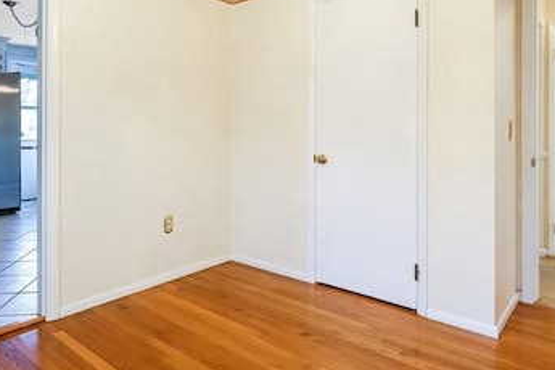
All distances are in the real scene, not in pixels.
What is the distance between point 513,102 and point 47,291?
10.4 ft

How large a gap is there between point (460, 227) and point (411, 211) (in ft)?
1.02

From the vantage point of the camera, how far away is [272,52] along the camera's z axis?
3343 mm

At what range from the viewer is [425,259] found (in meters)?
2.77

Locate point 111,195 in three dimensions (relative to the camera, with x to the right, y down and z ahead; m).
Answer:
(-1.12, 0.06, 2.87)

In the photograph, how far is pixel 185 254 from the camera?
346 centimetres

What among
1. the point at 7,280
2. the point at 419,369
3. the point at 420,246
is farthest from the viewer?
the point at 7,280

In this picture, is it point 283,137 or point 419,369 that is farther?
point 283,137

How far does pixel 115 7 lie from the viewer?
8.87 feet

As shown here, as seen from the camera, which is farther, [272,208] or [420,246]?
[272,208]

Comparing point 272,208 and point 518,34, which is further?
point 272,208

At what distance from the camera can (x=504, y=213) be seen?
267cm

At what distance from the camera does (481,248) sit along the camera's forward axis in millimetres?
2545

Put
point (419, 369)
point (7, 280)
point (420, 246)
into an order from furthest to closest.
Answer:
1. point (7, 280)
2. point (420, 246)
3. point (419, 369)

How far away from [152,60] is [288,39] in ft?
3.49

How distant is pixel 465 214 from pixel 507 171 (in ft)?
1.37

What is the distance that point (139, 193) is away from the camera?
3050mm

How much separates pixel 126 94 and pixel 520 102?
269 centimetres

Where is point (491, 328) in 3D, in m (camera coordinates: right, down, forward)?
(1.19, 0.78, 2.58)

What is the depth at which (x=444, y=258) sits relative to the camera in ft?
8.84

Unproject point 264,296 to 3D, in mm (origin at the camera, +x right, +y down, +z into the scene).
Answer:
(-99, 752, 3106)

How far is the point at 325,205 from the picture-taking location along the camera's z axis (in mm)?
3223

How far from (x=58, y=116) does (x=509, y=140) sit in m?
2.78
